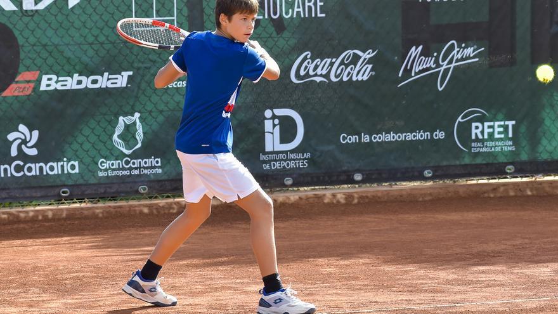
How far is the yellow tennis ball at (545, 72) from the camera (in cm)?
1458.6
